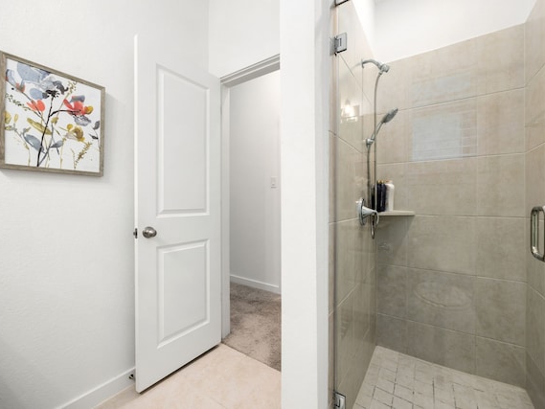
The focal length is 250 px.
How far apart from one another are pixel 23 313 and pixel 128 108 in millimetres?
1121

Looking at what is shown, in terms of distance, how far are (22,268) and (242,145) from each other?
8.09 feet

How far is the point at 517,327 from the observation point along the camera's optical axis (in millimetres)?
1242

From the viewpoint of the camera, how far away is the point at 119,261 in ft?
4.65

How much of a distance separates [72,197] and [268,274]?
2160 mm

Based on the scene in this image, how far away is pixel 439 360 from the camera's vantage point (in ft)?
4.52

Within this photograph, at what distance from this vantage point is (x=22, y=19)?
1.08m

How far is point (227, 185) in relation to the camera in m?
1.98

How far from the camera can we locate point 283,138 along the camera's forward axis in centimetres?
95

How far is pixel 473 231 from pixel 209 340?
1.76 meters

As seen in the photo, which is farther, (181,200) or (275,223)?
(275,223)

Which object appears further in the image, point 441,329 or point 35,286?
point 441,329

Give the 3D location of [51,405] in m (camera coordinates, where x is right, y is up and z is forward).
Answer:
(-1.02, -0.93, 1.16)

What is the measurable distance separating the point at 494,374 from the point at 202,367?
1612mm

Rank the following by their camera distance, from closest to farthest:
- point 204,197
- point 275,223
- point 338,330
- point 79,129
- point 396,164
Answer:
point 338,330 → point 79,129 → point 396,164 → point 204,197 → point 275,223

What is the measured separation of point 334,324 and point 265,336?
3.80 ft

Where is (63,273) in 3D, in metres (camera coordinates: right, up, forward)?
(-1.00, -0.33, 1.20)

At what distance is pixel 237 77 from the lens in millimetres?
1836

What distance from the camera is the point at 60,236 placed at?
1.19 meters

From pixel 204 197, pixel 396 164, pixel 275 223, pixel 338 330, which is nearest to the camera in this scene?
pixel 338 330

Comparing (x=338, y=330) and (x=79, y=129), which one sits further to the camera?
(x=79, y=129)

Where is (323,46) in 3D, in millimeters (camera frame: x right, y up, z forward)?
(184, 577, 924)

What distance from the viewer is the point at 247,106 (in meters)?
3.14
